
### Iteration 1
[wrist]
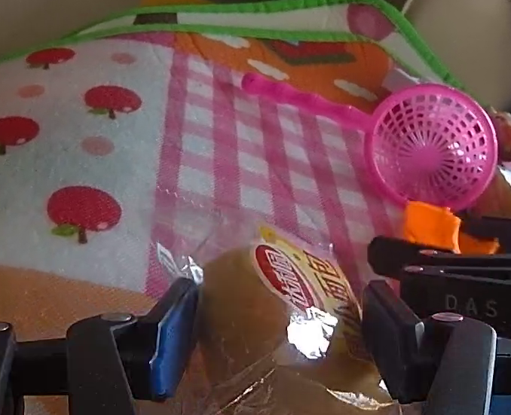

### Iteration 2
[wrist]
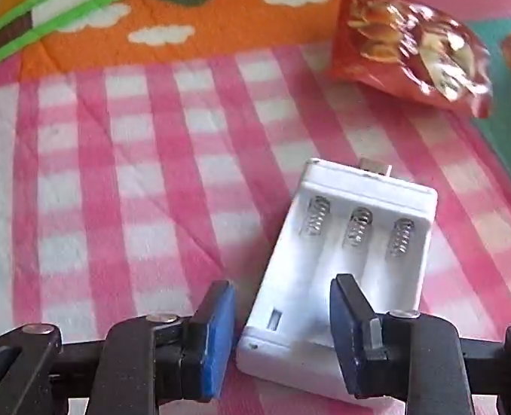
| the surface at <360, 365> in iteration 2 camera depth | 10.3 cm |
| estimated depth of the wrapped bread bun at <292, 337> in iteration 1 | 12.1 cm |
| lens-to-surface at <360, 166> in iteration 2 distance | 21.8 cm |
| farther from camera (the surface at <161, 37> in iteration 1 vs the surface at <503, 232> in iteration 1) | the surface at <161, 37> in iteration 1 |
